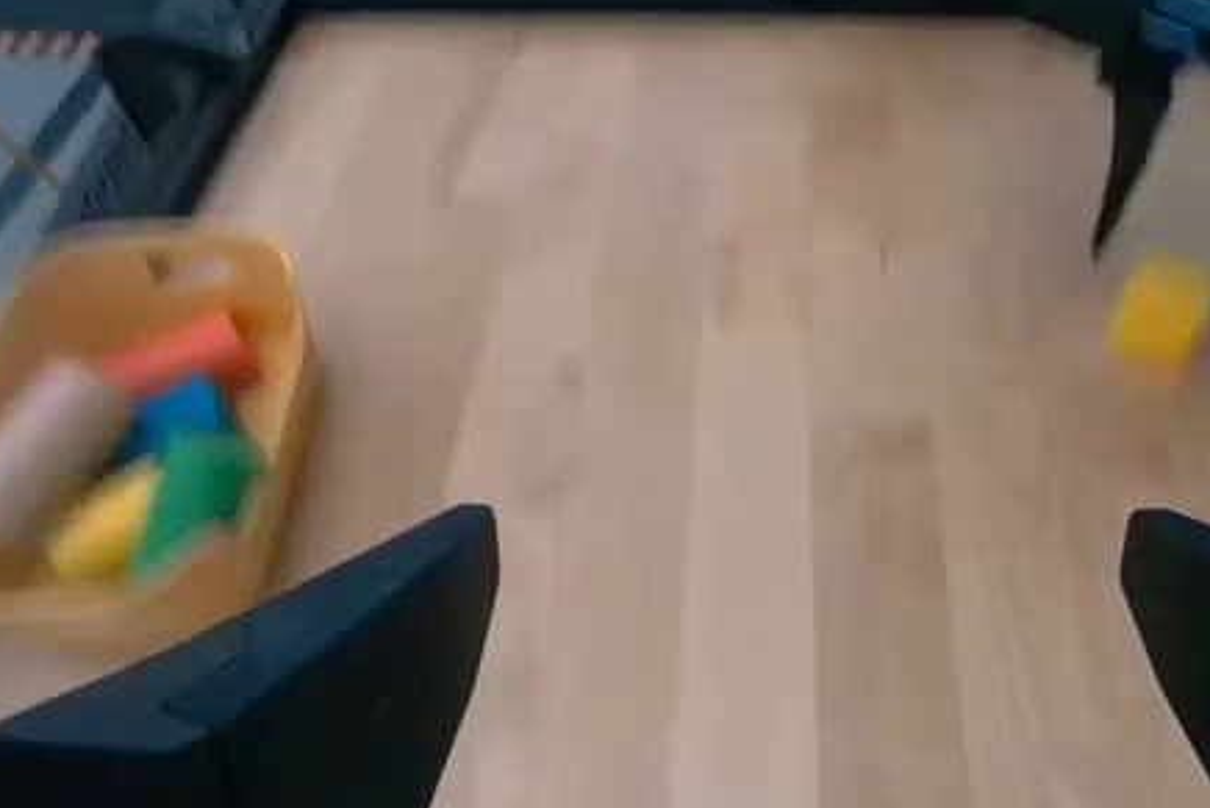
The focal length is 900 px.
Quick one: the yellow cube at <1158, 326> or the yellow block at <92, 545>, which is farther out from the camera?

The yellow cube.

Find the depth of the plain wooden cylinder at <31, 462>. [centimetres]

28.7 centimetres.

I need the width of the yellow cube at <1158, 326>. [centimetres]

3.7 centimetres.

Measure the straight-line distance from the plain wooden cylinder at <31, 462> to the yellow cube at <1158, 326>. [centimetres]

41.5 centimetres.

